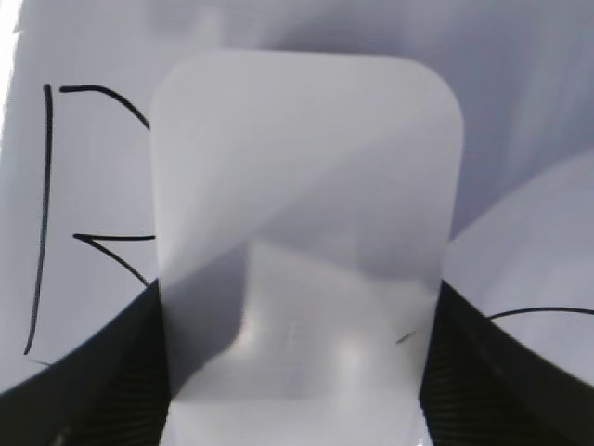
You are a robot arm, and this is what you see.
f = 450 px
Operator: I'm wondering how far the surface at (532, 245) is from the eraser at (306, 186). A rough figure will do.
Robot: About 9 centimeters.
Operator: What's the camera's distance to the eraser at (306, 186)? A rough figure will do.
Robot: About 9 centimeters.
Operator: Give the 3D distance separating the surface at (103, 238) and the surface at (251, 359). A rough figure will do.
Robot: About 8 centimeters.
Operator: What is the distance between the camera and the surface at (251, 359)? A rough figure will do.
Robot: About 10 centimeters.
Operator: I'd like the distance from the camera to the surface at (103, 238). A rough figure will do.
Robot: About 15 centimeters.
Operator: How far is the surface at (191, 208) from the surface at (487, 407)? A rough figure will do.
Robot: About 7 centimeters.
